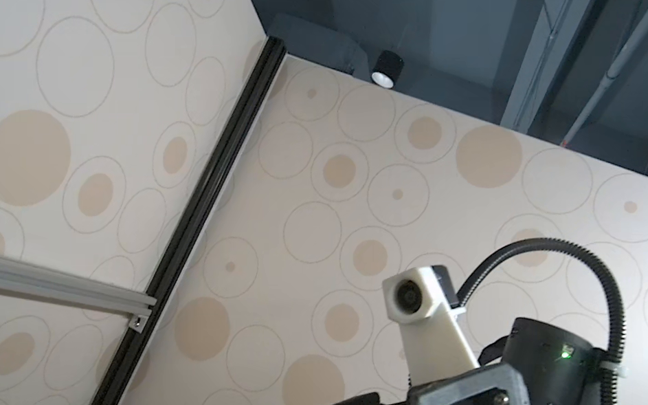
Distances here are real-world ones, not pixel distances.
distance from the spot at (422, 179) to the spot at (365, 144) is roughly 11.8 cm
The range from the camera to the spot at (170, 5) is 66.8 cm.
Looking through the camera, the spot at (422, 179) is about 79.9 cm away.
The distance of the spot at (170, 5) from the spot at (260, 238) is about 35.7 cm.
